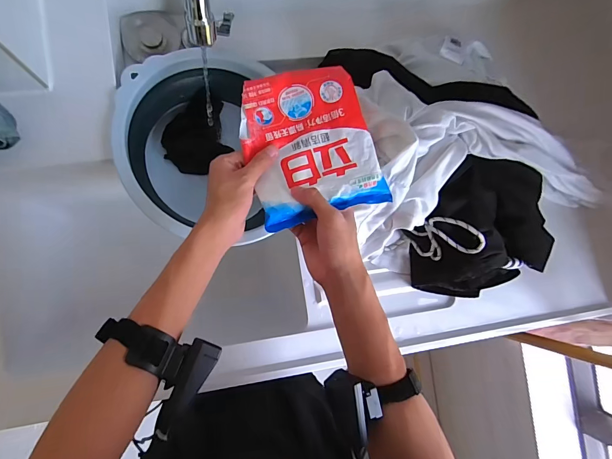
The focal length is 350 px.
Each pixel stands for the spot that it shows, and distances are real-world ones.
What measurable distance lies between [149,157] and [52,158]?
0.719 ft

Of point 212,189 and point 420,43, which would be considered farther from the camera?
point 420,43

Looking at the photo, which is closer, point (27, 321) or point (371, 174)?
point (371, 174)

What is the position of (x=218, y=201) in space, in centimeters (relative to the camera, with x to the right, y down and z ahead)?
(-9.6, -3.1, 37.2)

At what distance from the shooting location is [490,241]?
0.500 metres

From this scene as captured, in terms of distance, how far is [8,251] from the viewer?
49.6 cm

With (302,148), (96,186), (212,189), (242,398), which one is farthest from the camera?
(96,186)

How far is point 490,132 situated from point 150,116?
19.08 inches

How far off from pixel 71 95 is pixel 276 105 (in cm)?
45.1

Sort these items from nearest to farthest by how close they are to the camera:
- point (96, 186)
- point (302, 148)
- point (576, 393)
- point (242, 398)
1. point (302, 148)
2. point (242, 398)
3. point (96, 186)
4. point (576, 393)

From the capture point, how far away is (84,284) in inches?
26.08

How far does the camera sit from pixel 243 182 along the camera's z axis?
39.1 centimetres

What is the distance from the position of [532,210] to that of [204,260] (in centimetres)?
49.8

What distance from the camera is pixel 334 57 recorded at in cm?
55.8

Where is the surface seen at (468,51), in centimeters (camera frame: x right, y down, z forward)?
(24.9, -27.6, 56.8)

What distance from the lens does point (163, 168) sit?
543mm

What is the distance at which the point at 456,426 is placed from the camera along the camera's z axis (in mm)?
1394

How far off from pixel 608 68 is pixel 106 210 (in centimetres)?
101.6

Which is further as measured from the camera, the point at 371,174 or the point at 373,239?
the point at 373,239

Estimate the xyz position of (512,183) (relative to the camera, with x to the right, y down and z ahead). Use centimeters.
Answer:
(30.3, -6.8, 54.8)

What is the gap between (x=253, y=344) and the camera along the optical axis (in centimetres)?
51.8

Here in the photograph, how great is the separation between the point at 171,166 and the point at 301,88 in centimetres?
25.9

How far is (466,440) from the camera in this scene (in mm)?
1350
